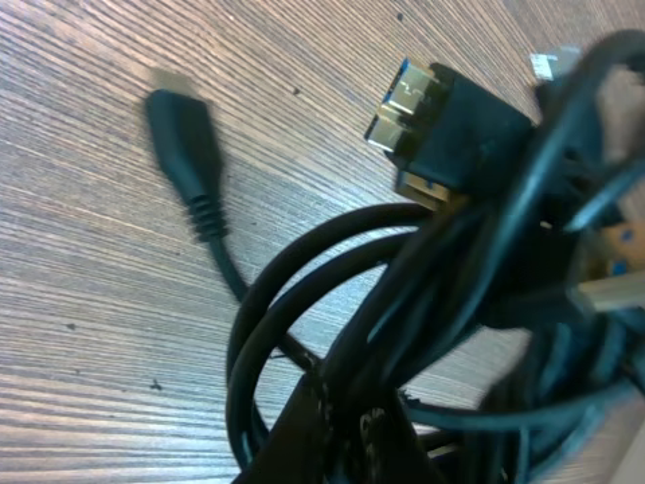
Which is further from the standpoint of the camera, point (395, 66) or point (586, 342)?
point (395, 66)

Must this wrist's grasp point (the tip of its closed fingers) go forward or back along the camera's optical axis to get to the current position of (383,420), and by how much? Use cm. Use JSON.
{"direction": "back", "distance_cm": 2.3}

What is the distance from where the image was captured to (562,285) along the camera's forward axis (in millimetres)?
90

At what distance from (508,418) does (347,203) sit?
0.154 metres

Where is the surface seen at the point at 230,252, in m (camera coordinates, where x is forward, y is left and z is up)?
(0.215, 0.044, -0.005)

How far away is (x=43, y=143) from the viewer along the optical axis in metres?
0.164

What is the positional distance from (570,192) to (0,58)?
0.179 metres

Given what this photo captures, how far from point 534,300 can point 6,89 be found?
0.178 meters

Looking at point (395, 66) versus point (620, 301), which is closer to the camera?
point (620, 301)

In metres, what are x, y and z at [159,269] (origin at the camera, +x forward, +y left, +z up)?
(0.201, 0.073, -0.012)

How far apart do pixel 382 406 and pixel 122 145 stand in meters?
0.150

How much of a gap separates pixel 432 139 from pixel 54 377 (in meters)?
0.191

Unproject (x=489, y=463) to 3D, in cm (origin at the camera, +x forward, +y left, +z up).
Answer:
(11.1, -4.4, -5.8)

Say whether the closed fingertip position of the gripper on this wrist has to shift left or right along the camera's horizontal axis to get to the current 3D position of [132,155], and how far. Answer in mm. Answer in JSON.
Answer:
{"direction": "left", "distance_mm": 81}

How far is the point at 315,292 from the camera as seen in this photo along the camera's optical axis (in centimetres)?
9.9

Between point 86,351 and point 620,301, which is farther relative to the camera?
point 86,351

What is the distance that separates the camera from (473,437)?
0.111 metres

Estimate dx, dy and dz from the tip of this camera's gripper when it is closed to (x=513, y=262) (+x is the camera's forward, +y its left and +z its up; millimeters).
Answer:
(2, -39, 29)

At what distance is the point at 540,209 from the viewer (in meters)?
0.092

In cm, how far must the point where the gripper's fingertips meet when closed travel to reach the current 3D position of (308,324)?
16.2

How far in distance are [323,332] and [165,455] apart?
106mm

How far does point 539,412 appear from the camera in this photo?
10.6 centimetres

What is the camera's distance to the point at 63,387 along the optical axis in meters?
0.196

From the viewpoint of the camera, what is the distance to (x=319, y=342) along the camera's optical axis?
26.5cm

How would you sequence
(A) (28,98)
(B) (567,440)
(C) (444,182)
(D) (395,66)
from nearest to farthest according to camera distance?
(C) (444,182) < (B) (567,440) < (A) (28,98) < (D) (395,66)

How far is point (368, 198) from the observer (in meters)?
0.249

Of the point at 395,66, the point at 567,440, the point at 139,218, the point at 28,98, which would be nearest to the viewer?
the point at 567,440
